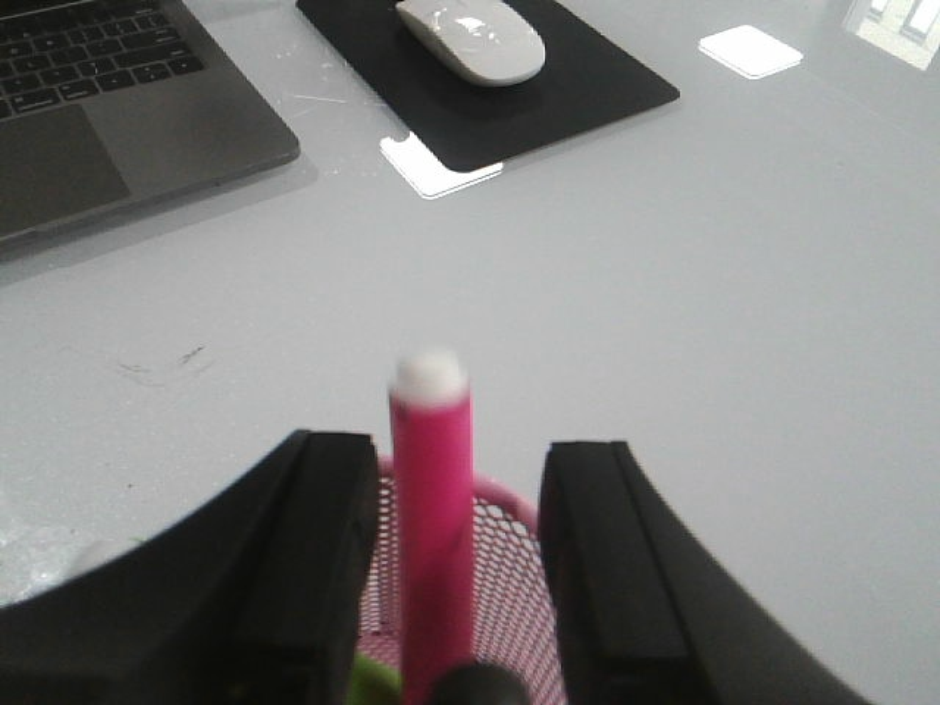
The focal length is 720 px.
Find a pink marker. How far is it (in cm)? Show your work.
Pixel: (429, 400)
Edge pixels: (398, 528), (472, 526)
Apparent size = √((472 − 398)² + (528 − 526)²) = 74 px
Real size ≈ 1.2 cm
Depth = focal length × real size / apparent size = 720 × 1.2 / 74 = 11.7 cm
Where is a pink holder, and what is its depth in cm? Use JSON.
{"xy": [514, 613], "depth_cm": 18.9}
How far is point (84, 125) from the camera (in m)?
0.36
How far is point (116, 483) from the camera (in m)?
0.25
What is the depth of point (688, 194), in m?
0.38
